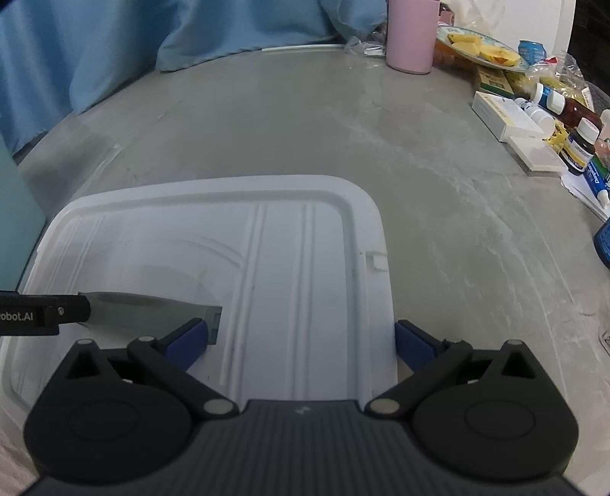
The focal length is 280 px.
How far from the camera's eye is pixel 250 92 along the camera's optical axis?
13.49 inches

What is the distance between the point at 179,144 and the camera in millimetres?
277

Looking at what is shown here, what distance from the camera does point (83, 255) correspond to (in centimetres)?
18.6

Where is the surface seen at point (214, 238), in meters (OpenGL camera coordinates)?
(-0.060, 0.012, -0.180)

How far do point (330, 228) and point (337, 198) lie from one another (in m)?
0.025

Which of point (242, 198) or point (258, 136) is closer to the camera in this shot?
point (242, 198)

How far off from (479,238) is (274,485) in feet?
0.678

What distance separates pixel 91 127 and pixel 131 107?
9.1cm

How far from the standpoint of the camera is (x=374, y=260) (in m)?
0.162

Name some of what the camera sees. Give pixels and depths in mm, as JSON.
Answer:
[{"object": "pink tumbler", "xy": [412, 34], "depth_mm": 311}]

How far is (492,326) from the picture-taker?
0.480ft

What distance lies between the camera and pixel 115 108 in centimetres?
40.2

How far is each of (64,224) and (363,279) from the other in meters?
0.285

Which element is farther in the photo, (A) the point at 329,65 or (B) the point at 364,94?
(A) the point at 329,65

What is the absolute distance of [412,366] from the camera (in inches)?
4.23

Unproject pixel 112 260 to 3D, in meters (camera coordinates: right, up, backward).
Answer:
(-0.148, -0.002, -0.180)

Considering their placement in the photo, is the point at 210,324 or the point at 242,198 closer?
the point at 210,324

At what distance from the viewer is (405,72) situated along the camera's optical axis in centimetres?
37.0
